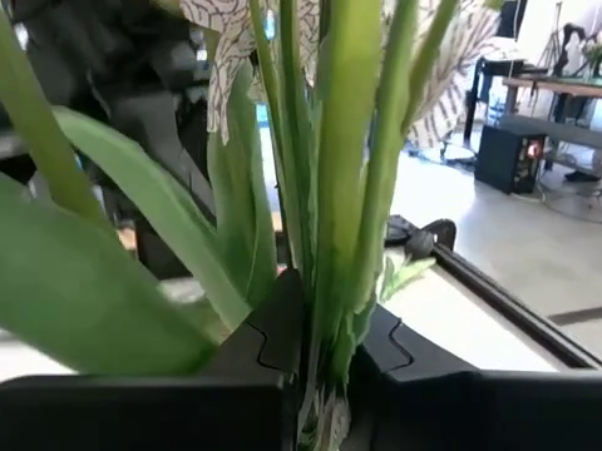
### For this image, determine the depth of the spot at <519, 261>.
Approximately 2.33 m.

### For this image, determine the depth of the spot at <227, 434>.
Approximately 0.03 m.

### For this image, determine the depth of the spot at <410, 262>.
Approximately 0.59 m.

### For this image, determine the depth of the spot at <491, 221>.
Approximately 2.83 m.

